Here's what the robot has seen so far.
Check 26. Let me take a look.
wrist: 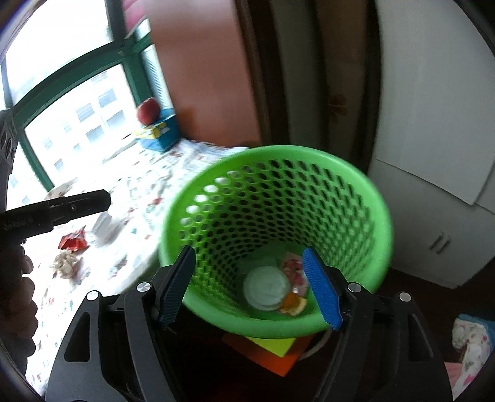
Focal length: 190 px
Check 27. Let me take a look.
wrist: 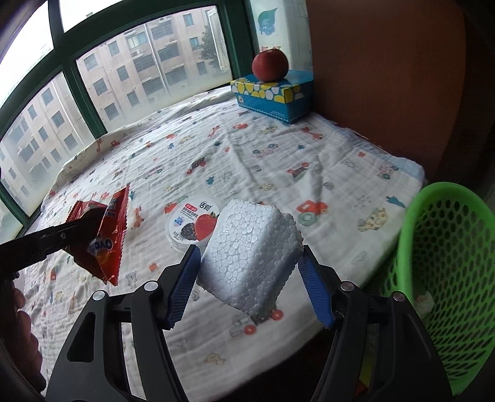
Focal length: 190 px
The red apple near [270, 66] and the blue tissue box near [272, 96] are 3.0 inches apart.
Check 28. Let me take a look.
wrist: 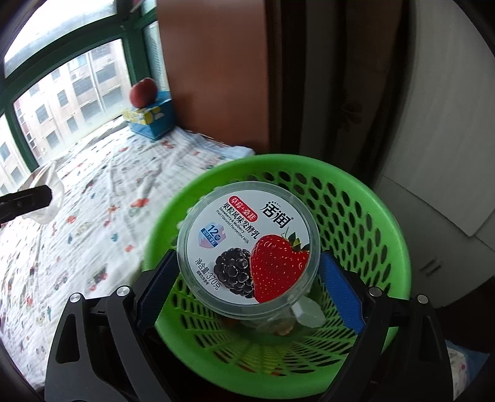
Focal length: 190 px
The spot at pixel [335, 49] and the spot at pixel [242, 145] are 14.4 inches apart.
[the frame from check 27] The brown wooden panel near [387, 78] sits 7.6 inches from the camera.
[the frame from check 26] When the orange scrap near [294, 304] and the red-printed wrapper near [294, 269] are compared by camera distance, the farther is the red-printed wrapper.
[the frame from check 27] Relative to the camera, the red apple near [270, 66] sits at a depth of 13.6 inches.
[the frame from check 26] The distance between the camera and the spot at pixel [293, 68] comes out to 13.3 inches.
